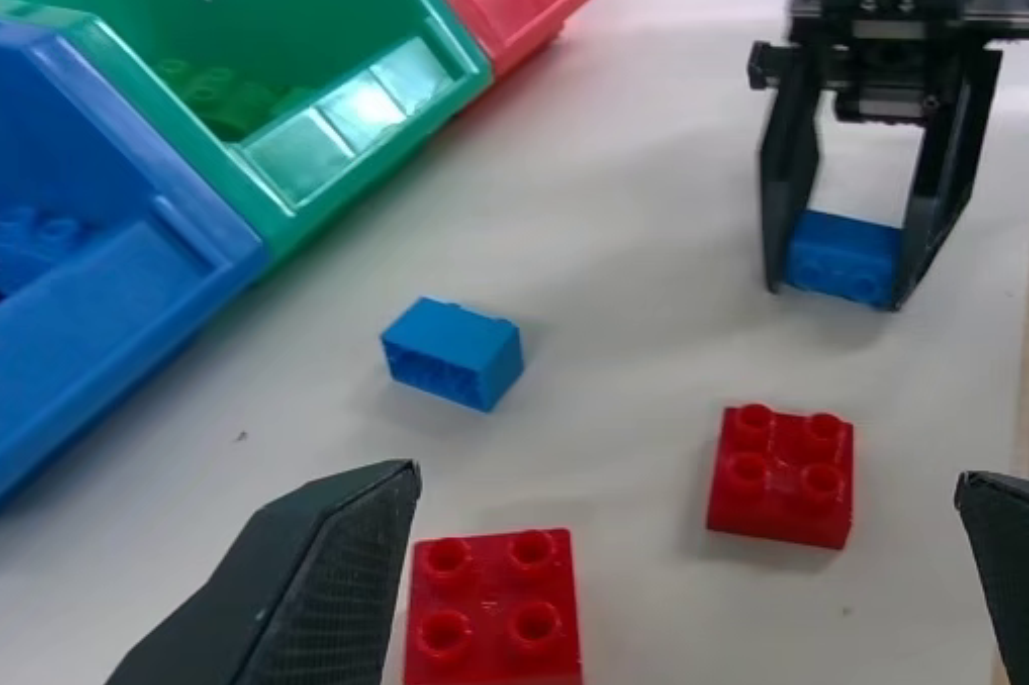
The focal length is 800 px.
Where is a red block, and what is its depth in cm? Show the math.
Pixel: (492, 651)
Edges: (407, 637), (576, 623)
Apparent span = sqrt((576 - 407)^2 + (637 - 623)^2) = 170 px
Physical span: about 3.1 cm
Distance from the camera = focal length * physical span / apparent span = 800 * 3.1 / 170 = 14.6 cm
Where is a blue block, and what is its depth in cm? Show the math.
Pixel: (459, 354)
Edges: (386, 329), (520, 374)
Apparent span = sqrt((520 - 386)^2 + (374 - 329)^2) = 141 px
Physical span: about 3.8 cm
Distance from the camera = focal length * physical span / apparent span = 800 * 3.8 / 141 = 21.6 cm
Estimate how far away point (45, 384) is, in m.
0.17
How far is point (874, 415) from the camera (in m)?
0.20
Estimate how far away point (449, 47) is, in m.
0.28
